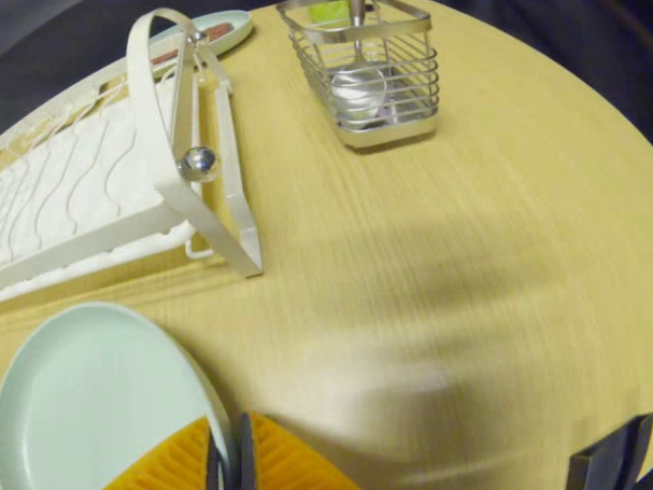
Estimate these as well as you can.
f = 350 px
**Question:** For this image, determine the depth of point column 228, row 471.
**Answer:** 9.3 cm

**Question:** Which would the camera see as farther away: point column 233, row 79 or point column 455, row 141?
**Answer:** point column 233, row 79

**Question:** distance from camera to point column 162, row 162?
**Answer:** 11.2 cm

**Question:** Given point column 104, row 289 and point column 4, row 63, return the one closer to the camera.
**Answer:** point column 104, row 289

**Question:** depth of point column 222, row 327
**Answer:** 16.6 cm

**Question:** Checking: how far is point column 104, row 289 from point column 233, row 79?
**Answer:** 27.5 cm

